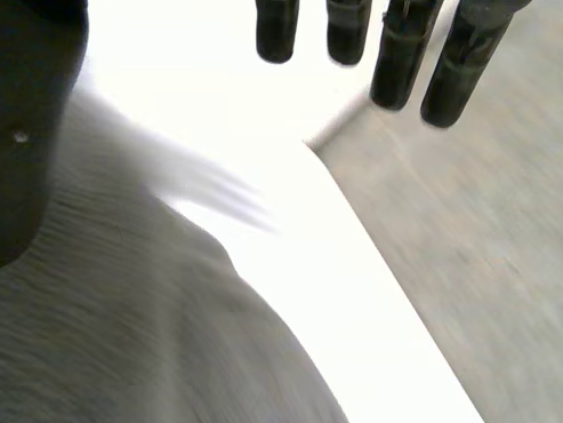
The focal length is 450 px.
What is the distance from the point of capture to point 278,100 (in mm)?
781

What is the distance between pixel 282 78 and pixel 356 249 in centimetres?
31.4

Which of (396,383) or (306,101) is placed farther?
(306,101)

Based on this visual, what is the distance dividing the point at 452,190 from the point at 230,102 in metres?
0.362

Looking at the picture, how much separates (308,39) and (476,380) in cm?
54.7

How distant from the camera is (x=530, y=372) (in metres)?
0.552

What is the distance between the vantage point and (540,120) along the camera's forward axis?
0.639 m

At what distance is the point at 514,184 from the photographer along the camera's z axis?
2.087 ft

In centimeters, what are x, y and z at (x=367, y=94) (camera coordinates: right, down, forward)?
(15.8, -21.7, 84.6)

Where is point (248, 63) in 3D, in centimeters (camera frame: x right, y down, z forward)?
(-5.2, -23.0, 70.2)

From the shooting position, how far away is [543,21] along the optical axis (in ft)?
2.244

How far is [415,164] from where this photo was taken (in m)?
0.750

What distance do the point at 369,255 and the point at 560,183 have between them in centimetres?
26.6

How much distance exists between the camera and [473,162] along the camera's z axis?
68.4cm

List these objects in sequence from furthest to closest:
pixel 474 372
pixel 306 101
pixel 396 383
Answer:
pixel 306 101 > pixel 474 372 > pixel 396 383

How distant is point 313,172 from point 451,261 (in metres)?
0.260

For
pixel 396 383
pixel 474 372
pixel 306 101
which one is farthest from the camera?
pixel 306 101

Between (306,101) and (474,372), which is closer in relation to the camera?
(474,372)

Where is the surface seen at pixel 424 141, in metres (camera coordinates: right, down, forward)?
(0.234, -0.116, 0.753)

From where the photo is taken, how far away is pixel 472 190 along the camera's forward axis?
26.46 inches

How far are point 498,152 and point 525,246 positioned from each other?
14.6 centimetres

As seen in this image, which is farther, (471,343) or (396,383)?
(471,343)

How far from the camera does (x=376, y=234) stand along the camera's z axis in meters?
0.753
